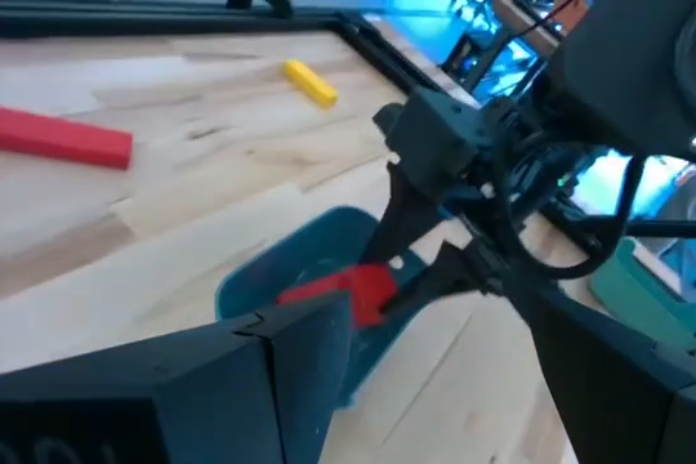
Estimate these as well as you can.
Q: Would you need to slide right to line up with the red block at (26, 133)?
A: no
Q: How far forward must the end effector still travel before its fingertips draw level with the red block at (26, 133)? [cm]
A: roughly 19.8 cm
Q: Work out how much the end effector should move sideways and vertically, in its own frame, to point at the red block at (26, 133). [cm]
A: 27.4 cm to the left and 2.4 cm up
